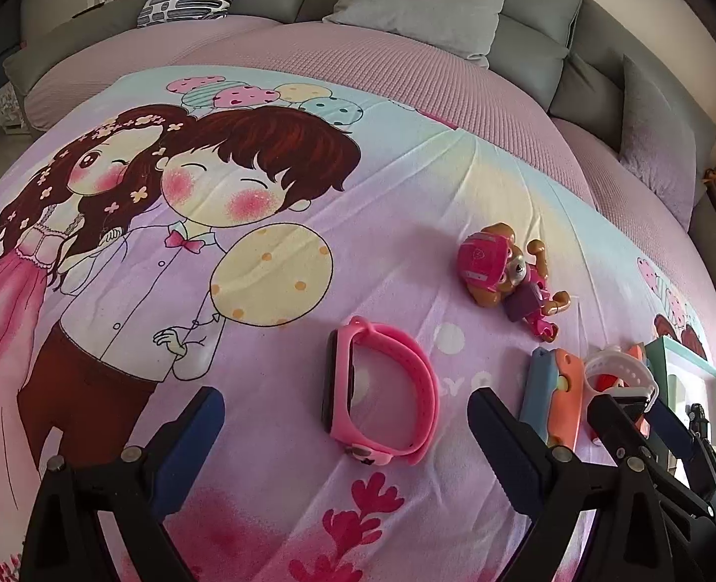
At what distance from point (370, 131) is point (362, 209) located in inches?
3.92

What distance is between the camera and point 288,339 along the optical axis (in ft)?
0.451

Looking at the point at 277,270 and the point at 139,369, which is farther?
the point at 277,270

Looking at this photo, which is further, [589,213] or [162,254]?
[589,213]

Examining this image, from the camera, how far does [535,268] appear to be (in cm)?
16.4

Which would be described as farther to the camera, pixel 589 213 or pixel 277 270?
pixel 589 213

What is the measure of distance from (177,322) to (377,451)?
0.356 ft

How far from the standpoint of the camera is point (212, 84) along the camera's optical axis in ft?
0.795

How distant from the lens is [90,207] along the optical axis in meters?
0.144

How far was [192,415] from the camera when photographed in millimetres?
82

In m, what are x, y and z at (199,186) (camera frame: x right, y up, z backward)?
(-0.100, 0.068, -0.168)

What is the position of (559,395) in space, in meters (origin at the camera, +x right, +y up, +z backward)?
(0.111, -0.055, -0.133)

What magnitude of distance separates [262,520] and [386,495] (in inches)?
2.11

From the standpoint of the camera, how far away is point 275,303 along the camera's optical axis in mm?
146

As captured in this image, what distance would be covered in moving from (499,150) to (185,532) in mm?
400

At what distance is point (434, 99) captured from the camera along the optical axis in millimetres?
338

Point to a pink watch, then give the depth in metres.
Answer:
(378, 391), 0.134 metres

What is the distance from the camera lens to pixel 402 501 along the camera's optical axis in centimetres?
10.8
